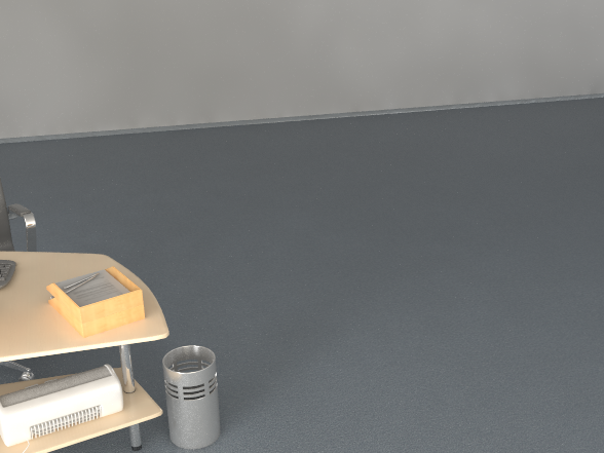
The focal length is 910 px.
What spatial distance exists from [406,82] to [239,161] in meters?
1.89

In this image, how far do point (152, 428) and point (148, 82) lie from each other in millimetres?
4118

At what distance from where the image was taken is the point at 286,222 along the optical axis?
582cm

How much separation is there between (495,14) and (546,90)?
92cm

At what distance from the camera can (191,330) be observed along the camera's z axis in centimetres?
460

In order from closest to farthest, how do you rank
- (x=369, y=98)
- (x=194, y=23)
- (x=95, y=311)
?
(x=95, y=311) → (x=194, y=23) → (x=369, y=98)

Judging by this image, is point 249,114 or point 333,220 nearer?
point 333,220

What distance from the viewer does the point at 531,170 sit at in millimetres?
6658

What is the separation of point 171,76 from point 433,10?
7.42 ft

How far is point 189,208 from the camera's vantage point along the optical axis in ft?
19.9

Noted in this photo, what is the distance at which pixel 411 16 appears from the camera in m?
7.71

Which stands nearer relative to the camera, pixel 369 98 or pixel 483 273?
pixel 483 273

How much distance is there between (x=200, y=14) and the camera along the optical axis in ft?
23.9

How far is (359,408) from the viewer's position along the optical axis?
3944 millimetres

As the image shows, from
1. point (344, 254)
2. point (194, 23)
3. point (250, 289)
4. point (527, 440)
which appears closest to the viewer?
point (527, 440)

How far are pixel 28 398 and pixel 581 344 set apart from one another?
2.59 m

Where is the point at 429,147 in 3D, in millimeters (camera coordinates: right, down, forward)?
(1005, -620, 7141)

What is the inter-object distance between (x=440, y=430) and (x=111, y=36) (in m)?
4.61

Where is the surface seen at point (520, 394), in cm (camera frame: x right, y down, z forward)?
(98, 76, 401)

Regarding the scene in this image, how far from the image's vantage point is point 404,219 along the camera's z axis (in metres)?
5.85

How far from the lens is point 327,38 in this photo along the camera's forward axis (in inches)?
300

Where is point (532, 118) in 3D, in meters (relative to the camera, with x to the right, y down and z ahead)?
(2.00, -0.93, 7.82)

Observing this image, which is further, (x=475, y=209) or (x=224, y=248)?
(x=475, y=209)
